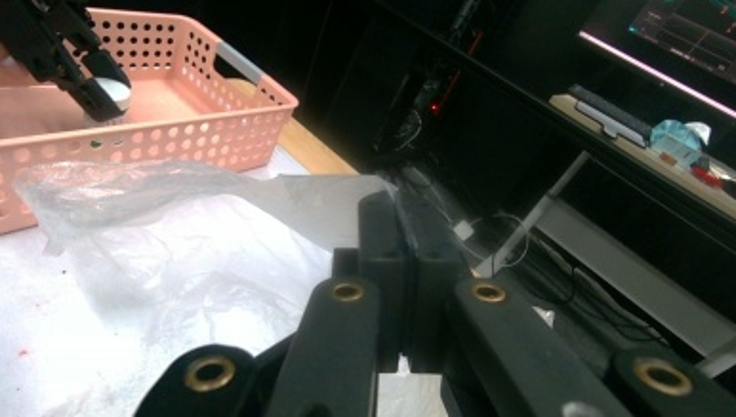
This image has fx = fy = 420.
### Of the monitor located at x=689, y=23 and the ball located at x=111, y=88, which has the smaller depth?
The ball is closer.

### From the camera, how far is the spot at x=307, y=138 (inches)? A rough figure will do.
It's roughly 23 inches from the lens.

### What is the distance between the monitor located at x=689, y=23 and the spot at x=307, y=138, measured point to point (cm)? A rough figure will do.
The distance is about 127 centimetres.

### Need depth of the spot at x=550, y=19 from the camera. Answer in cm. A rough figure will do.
Estimated at 171 centimetres.

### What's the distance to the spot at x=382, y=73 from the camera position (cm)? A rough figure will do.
The camera is 151 centimetres from the spot at x=382, y=73.

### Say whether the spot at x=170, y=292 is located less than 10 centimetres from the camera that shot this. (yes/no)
No

